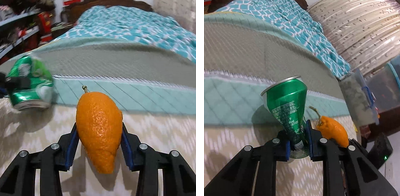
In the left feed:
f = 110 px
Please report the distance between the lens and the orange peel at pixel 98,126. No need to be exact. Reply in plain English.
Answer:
Close to 9 cm.
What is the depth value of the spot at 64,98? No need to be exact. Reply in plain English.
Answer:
Estimated at 20 cm.
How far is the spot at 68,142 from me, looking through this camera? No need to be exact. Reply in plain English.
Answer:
Around 8 cm.
